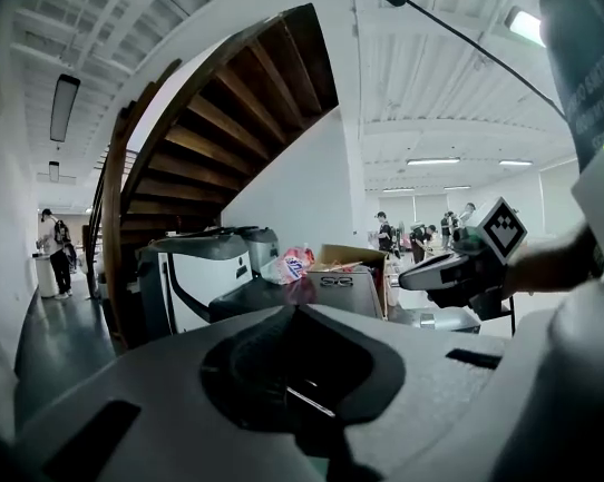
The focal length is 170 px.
From the camera's viewpoint, the closer of point x=325, y=174 and the wooden staircase at pixel x=227, y=107 is the wooden staircase at pixel x=227, y=107.
Relative to the camera, point x=416, y=215 sits at a depth of 5.1 metres.
Point x=405, y=136 and the wooden staircase at pixel x=227, y=107 are 2.8 metres apart.
For point x=448, y=195 versus point x=301, y=220, closer to the camera is point x=301, y=220.
Point x=140, y=279 sits 0.8 metres from the camera.
